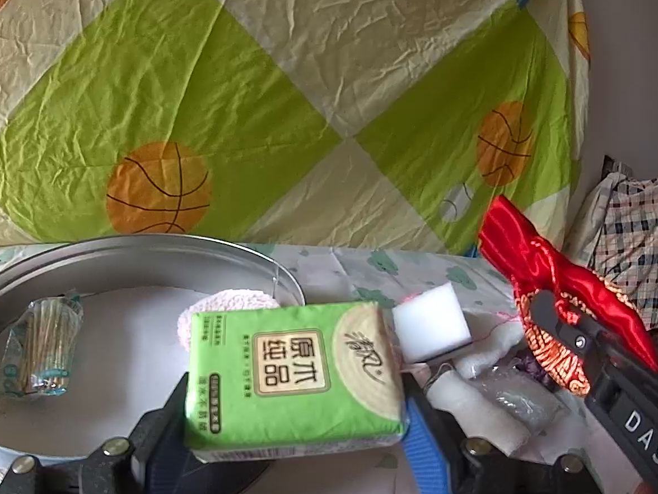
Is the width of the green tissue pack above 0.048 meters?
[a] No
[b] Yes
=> [b]
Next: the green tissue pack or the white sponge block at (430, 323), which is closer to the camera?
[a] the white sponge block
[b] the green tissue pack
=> [b]
